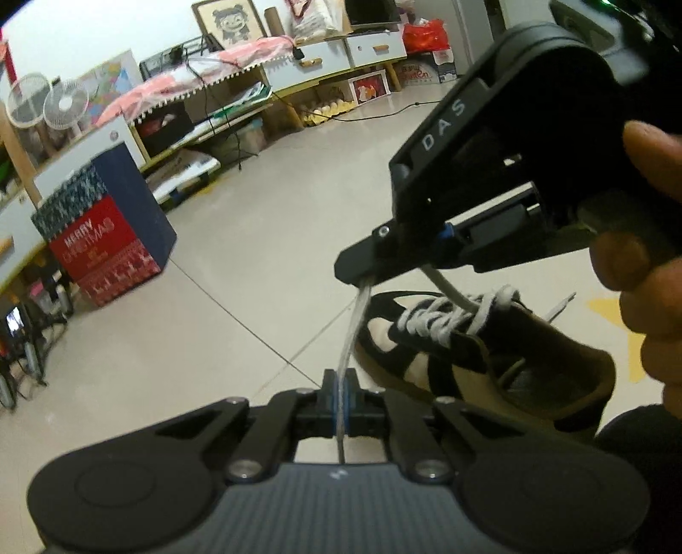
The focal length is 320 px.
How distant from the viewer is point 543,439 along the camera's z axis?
0.203ft

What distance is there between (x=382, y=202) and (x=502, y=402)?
44.5 centimetres

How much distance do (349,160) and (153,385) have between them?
68.1 centimetres

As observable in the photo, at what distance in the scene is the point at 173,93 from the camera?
2.577 ft

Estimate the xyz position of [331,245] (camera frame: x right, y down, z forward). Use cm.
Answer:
(-1.0, -8.4, 48.7)

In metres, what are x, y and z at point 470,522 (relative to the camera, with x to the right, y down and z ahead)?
(0.023, 0.038, 0.041)

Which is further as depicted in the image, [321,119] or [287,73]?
[321,119]

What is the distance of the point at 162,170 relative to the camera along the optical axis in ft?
3.14

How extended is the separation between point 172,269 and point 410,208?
624 millimetres

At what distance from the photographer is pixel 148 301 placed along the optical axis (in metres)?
0.55

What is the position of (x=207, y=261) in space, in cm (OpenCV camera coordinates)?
(-25.4, -7.5, 58.1)

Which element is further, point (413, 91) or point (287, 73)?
point (413, 91)

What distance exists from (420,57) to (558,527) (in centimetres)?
212.2

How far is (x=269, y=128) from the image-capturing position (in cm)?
128.8

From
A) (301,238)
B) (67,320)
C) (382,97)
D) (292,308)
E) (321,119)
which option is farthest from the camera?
(382,97)

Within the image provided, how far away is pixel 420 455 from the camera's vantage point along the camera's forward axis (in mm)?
63

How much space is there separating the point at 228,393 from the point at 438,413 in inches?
11.64

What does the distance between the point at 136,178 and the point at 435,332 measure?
0.72 metres

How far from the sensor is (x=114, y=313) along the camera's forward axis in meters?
0.57

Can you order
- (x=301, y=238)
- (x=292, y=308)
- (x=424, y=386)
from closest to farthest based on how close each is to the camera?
(x=424, y=386) → (x=292, y=308) → (x=301, y=238)

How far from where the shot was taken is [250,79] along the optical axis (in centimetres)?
100.2

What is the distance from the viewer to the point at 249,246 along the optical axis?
22.44 inches

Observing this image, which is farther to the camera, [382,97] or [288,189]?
[382,97]
